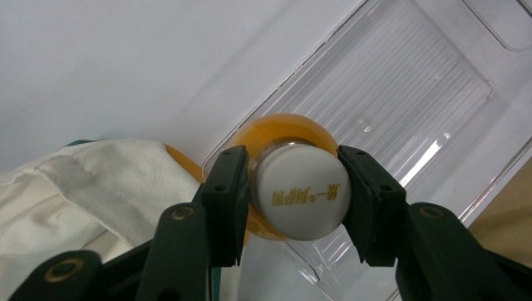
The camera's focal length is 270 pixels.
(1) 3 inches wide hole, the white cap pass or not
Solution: Yes
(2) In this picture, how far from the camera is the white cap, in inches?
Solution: 3.5 inches
